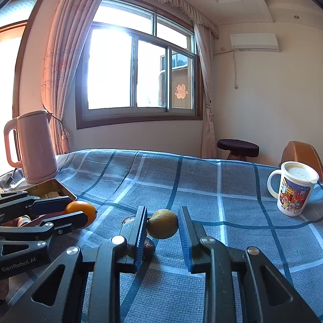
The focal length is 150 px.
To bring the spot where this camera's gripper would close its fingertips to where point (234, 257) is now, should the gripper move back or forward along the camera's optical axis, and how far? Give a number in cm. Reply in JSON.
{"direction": "back", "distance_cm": 6.4}

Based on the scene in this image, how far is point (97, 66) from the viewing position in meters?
1.13

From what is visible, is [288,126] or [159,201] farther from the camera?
[288,126]

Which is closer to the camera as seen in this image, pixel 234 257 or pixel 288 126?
pixel 234 257

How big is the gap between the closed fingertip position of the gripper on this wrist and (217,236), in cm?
13.9

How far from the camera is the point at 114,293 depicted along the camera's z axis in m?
0.04

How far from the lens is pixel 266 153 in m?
1.94

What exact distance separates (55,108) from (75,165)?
72.9 centimetres

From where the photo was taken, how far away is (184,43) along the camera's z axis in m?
1.92

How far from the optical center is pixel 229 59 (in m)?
1.95

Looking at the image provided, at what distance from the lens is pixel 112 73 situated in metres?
1.27

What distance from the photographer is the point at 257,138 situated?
2.02m

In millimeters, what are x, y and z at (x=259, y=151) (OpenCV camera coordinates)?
(1524, -172, 2024)

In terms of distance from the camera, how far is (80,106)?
41.89 inches

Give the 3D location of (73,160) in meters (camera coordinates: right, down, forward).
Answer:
(-0.312, -0.005, 0.475)

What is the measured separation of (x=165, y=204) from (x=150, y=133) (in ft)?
4.69

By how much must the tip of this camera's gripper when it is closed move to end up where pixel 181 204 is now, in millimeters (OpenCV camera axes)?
(41, 44, 175)

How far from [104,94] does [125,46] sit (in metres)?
0.62

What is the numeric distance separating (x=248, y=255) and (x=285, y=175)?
27.2 cm

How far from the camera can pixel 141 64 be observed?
146.0 cm

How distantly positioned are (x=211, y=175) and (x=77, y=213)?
315 millimetres

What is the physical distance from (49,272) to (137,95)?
1638 millimetres

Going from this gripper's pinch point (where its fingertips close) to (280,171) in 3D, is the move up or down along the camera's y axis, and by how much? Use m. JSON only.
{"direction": "up", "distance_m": 0.027}

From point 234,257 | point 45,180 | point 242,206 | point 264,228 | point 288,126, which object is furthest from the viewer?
point 288,126

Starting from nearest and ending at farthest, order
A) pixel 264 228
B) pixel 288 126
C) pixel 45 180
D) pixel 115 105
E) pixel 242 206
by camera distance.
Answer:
pixel 264 228 < pixel 242 206 < pixel 45 180 < pixel 115 105 < pixel 288 126

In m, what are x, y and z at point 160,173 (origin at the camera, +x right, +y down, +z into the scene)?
(-0.003, 0.031, 0.393)
